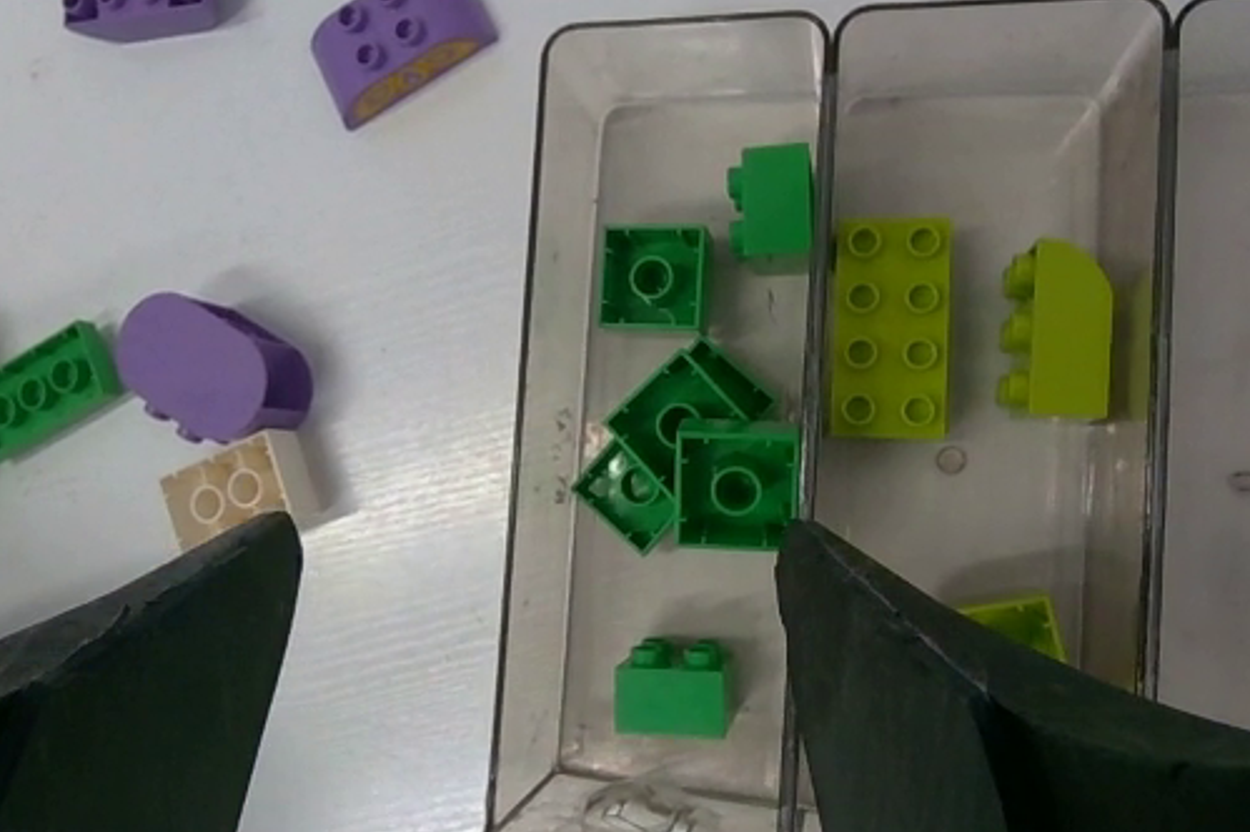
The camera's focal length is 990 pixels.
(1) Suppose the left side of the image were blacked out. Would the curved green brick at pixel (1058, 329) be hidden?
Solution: no
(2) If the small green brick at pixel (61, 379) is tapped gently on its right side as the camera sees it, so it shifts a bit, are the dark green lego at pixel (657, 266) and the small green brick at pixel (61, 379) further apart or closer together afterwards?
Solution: further apart
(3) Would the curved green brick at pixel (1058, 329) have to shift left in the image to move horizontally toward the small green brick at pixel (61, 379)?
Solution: yes
